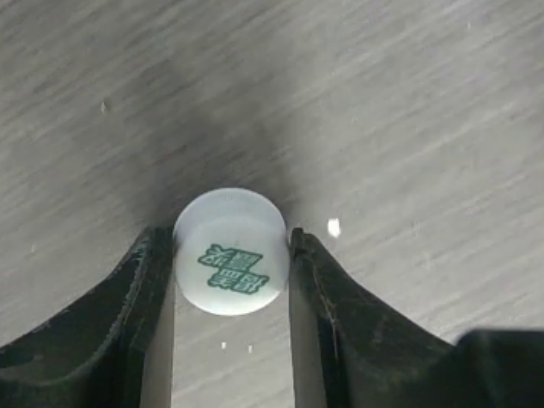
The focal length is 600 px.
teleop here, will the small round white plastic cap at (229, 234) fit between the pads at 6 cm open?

yes

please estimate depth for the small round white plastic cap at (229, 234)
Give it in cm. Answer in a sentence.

Seen from the camera, the small round white plastic cap at (229, 234) lies at a depth of 13.6 cm.

